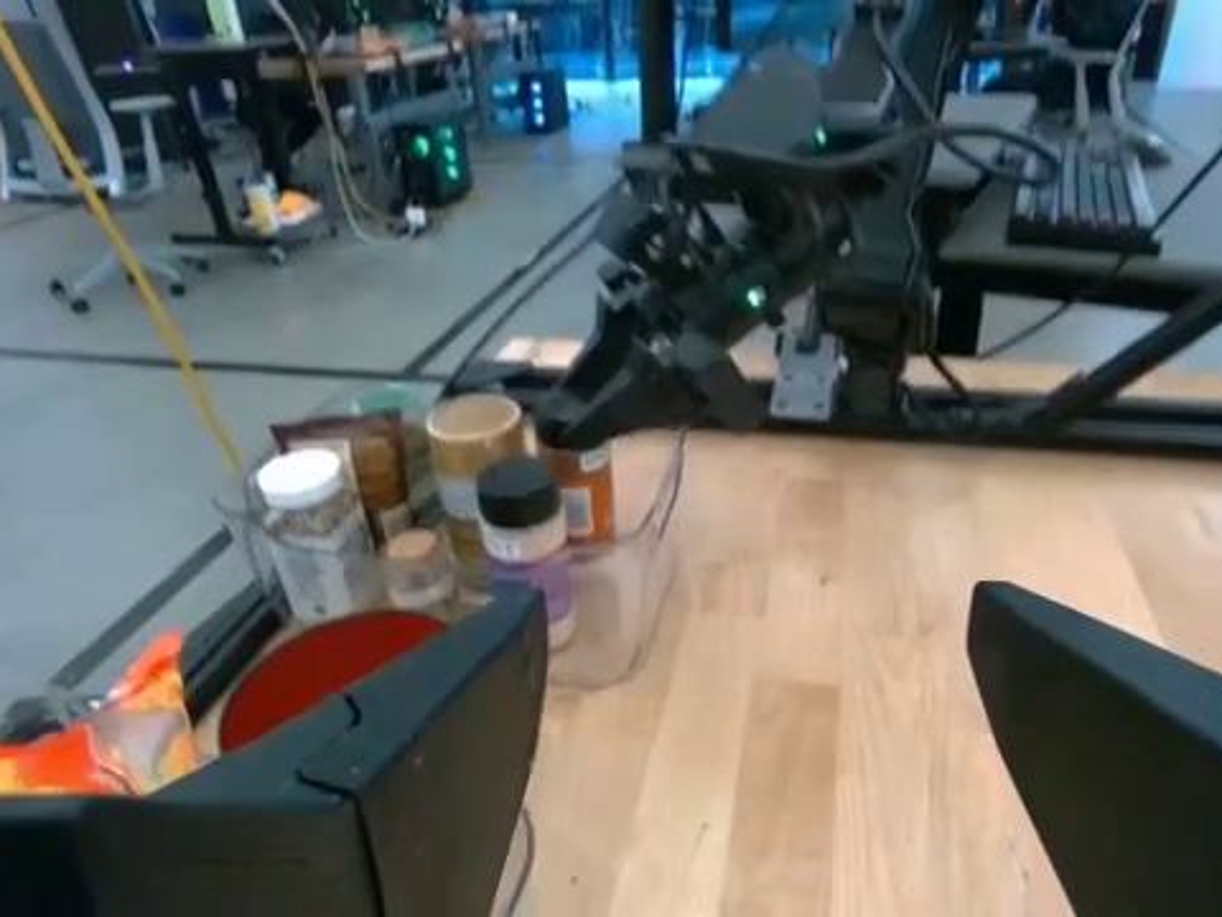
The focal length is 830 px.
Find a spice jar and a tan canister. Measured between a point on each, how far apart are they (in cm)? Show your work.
Spice jar: pixel (322, 548), depth ≈ 46.9 cm
Tan canister: pixel (474, 421), depth ≈ 50.2 cm
Gap across the image ≈ 10.9 cm
Depth gap = 50.2 - 46.9 = 3.3 cm
Distance = sqrt(gap across the image^2 + depth gap^2) = sqrt(10.9^2 + 3.3^2) = 11.4 cm
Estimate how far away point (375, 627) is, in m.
0.42
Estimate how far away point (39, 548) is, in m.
2.06
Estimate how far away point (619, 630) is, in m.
0.50
